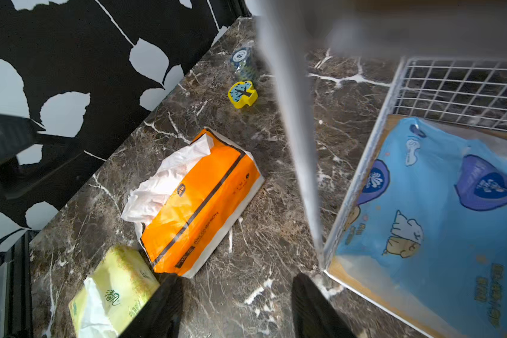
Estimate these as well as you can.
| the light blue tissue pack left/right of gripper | Right |
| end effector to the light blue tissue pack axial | 7.3 centimeters |
